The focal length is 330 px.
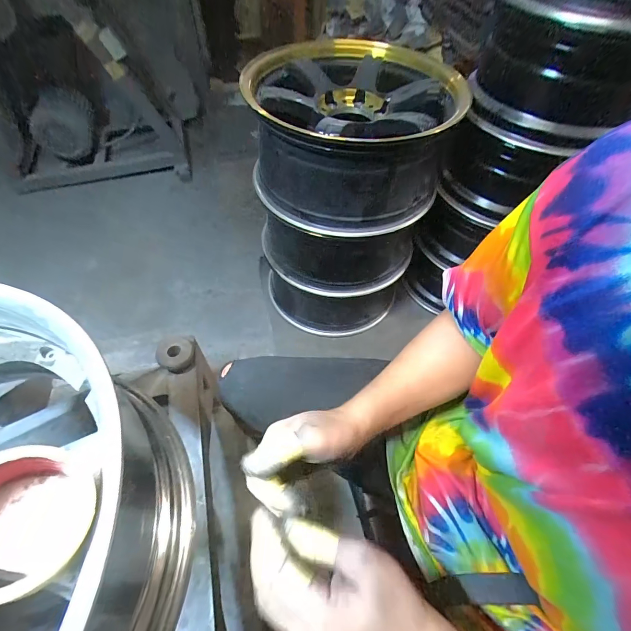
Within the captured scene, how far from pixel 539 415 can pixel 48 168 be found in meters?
1.82

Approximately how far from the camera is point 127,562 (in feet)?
1.43

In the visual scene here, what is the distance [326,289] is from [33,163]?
4.479ft

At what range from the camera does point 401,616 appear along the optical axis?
0.22m

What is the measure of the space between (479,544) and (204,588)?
436mm

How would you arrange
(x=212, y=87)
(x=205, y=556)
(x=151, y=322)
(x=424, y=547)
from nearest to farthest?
(x=424, y=547)
(x=205, y=556)
(x=151, y=322)
(x=212, y=87)

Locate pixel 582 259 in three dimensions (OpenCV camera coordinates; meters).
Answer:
(0.188, -0.040, 0.232)

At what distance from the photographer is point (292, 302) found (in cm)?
104.8

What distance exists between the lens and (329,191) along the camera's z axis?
682mm

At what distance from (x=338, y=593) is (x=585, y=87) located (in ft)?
2.92

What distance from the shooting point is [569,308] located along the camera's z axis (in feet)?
0.78

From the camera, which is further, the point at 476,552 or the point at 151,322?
the point at 151,322

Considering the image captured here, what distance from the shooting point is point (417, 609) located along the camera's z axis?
22.8 cm

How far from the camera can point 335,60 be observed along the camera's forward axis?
811 millimetres

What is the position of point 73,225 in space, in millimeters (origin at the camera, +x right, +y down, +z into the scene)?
(-1004, -373, 1371)

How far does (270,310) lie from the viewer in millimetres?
1134

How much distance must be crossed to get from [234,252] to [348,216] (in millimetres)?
679

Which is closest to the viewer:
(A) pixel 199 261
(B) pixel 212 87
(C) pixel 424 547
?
(C) pixel 424 547

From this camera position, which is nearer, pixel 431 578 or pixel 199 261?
pixel 431 578

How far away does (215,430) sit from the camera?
0.94 meters

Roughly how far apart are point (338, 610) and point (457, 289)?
0.32 m

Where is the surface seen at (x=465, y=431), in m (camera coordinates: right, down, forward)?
(0.171, 0.132, 0.375)
